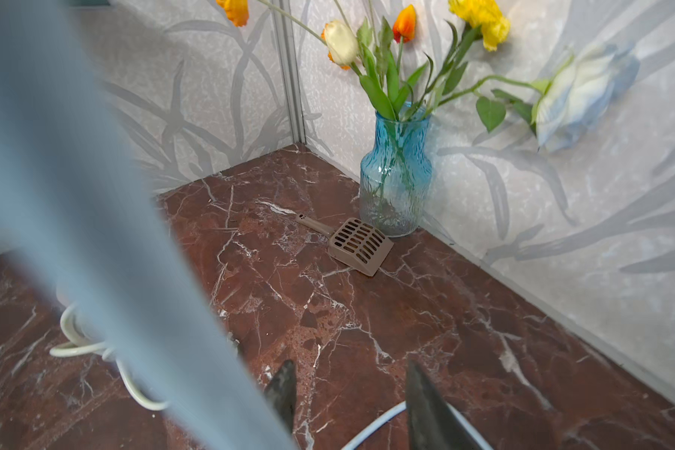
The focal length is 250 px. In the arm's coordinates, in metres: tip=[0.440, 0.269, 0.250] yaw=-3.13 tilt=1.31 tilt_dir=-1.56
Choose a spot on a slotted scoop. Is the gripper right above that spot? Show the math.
Slotted scoop: pixel (360, 246)
Where the gripper would land: below the picture
Gap right in the picture ≈ 0.017 m
Gap up in the picture ≈ 0.264 m
Picture right, in the arm's axes = (cos(yaw), sin(yaw)) = (cos(-3.13), sin(-3.13)) = (-1.000, -0.012)
Picture up, in the arm's axes = (-sin(yaw), cos(yaw)) = (0.012, -1.000)
Move = gap right × picture right + gap up × picture up = 0.017 × (-1.000, -0.012) + 0.264 × (0.012, -1.000) = (-0.014, -0.264) m
Goal = tip + move = (0.440, 0.269) + (-0.014, -0.264) = (0.426, 0.005) m
Length of the move = √((-0.014)² + (-0.264)²) = 0.264 m
Lined up (within 0.02 m)? 0.264 ≥ 0.02, so no
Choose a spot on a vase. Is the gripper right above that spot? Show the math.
Vase: pixel (395, 167)
Where the gripper would land: below the picture
Gap right in the picture ≈ 0.072 m
Gap up in the picture ≈ 0.325 m
Picture right, in the arm's axes = (cos(yaw), sin(yaw)) = (cos(-3.13), sin(-3.13)) = (-1.000, -0.012)
Picture up, in the arm's axes = (-sin(yaw), cos(yaw)) = (0.012, -1.000)
Move = gap right × picture right + gap up × picture up = 0.072 × (-1.000, -0.012) + 0.325 × (0.012, -1.000) = (-0.068, -0.326) m
Goal = tip + move = (0.440, 0.269) + (-0.068, -0.326) = (0.372, -0.057) m
Length of the move = √((-0.068)² + (-0.326)²) = 0.333 m
Lined up (within 0.02 m)? 0.333 ≥ 0.02, so no
